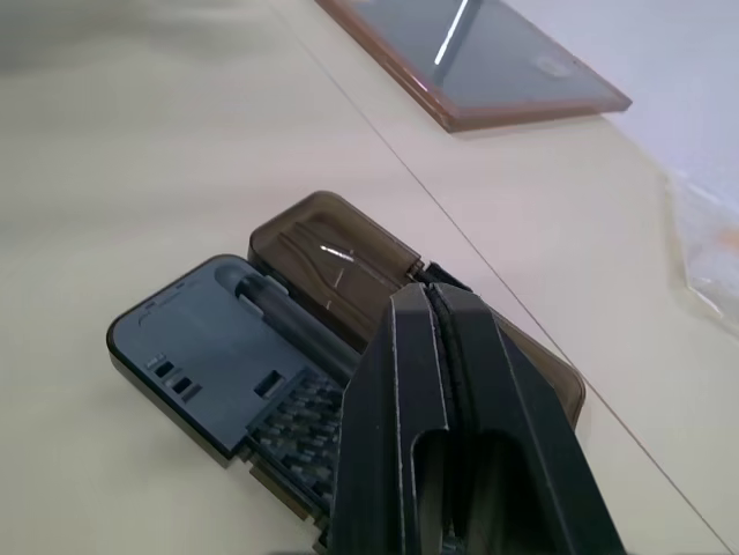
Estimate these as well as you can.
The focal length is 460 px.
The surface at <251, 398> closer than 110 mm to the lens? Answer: No.
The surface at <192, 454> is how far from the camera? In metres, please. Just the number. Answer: 0.190
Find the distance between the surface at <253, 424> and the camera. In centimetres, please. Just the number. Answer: 19.1
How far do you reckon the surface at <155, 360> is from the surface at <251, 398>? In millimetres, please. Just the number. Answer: 44
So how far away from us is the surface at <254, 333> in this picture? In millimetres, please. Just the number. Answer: 218
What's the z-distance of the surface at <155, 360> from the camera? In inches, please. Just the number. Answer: 7.7
